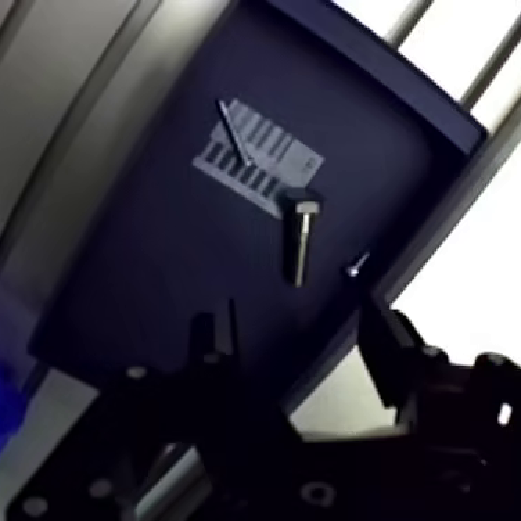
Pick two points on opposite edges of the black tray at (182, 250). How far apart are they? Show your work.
True span ≈ 12.6 cm
Edges: (140, 151), (358, 294)
Span in pixels = √((358 − 140)² + (294 − 151)²) = 261 px
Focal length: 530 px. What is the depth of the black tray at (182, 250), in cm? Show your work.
Depth = focal length × true span / span in pixels = 530 × 12.6 / 261 = 25.6 cm
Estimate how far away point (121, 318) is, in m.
0.270
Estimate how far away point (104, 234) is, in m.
0.252
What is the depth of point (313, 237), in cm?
25.2
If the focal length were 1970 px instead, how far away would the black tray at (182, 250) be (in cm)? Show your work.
Depth = focal length × true span / span in pixels = 1970 × 12.6 / 261 = 95.1 cm
